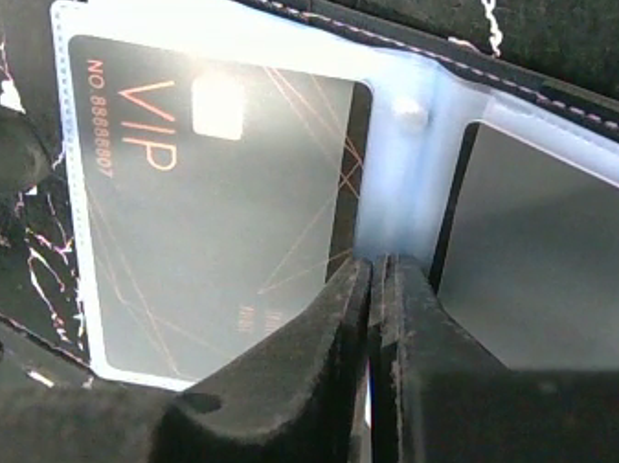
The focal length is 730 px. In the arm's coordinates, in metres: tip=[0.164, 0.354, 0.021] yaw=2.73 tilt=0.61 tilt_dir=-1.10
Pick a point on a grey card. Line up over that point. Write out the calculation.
Grey card: at (614, 254)
Going straight down, the gripper lands at: (388, 253)
Error right in the picture ≈ 0.047 m
Error up in the picture ≈ 0.020 m
Picture right, in the arm's axes = (cos(yaw), sin(yaw)) = (cos(2.73), sin(2.73)) = (-0.916, 0.400)
Picture up, in the arm's axes = (-sin(yaw), cos(yaw)) = (-0.400, -0.916)
Move = error right · picture right + error up · picture up = 0.047 · (-0.916, 0.400) + 0.020 · (-0.400, -0.916) = (-0.051, 0.000) m
Target = tip + move = (0.164, 0.354) + (-0.051, 0.000) = (0.113, 0.354) m
Length of the move = √((-0.051)² + 0.000²) = 0.051 m
Lined up before moving (within 0.02 m)? 0.051 ≥ 0.02, so no
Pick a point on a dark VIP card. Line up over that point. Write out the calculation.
Dark VIP card: at (219, 217)
Going straight down, the gripper lands at: (388, 253)
Error right in the picture ≈ -0.031 m
Error up in the picture ≈ 0.008 m
Picture right, in the arm's axes = (cos(yaw), sin(yaw)) = (cos(2.73), sin(2.73)) = (-0.916, 0.400)
Picture up, in the arm's axes = (-sin(yaw), cos(yaw)) = (-0.400, -0.916)
Move = error right · picture right + error up · picture up = -0.031 · (-0.916, 0.400) + 0.008 · (-0.400, -0.916) = (0.025, -0.020) m
Target = tip + move = (0.164, 0.354) + (0.025, -0.020) = (0.189, 0.334) m
Length of the move = √(0.025² + (-0.020)²) = 0.032 m
Lined up before moving (within 0.02 m)? 0.032 ≥ 0.02, so no
